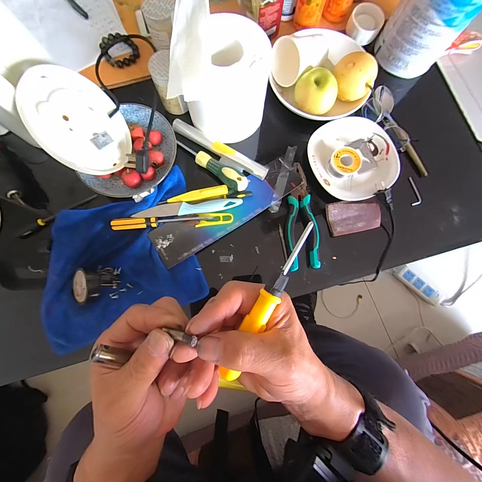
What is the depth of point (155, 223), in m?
0.385
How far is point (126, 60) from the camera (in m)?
0.454
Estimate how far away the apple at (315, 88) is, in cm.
42.1
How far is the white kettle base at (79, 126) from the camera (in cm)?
34.0
